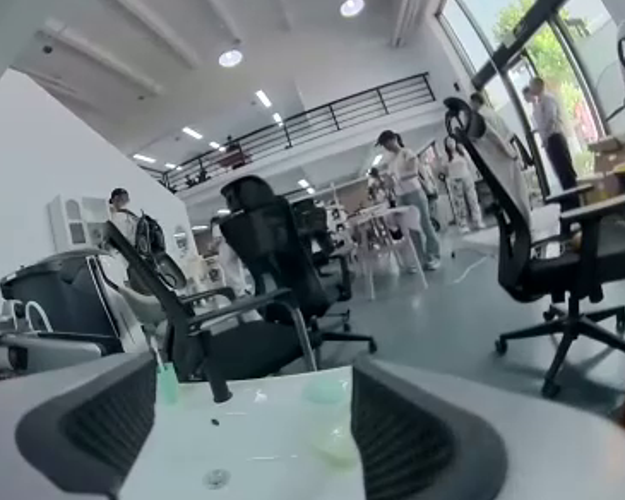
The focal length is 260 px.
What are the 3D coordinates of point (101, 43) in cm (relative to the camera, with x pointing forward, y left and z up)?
(328.1, 421.0, 441.5)

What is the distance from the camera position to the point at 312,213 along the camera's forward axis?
310.7 cm

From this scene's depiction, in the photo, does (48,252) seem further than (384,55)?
No

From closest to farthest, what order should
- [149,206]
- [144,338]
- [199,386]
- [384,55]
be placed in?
[199,386], [144,338], [149,206], [384,55]

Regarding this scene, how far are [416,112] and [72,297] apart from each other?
6.904 metres

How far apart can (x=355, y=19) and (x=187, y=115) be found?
16.595ft

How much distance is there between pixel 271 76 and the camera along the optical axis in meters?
5.651

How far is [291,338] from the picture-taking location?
3.093 ft

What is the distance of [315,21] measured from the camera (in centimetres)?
510.9

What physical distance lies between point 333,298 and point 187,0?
6.196m

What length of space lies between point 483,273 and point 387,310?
3.214 ft

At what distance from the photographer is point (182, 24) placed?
3.959 meters

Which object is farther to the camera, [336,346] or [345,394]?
[336,346]

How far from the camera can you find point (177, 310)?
61.9cm

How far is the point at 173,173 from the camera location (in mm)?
6078

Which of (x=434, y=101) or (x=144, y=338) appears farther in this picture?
(x=434, y=101)

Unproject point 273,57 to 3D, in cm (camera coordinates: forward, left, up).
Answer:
(548.7, 78.8, 485.7)

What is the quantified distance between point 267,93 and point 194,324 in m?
6.678

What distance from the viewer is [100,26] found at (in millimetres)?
2905

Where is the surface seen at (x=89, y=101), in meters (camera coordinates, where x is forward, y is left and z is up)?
(4.451, 5.592, 3.879)

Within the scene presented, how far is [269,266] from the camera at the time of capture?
132.5cm

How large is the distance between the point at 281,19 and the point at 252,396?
7.231 meters

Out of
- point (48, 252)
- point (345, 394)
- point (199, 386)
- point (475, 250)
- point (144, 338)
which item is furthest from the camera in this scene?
point (475, 250)
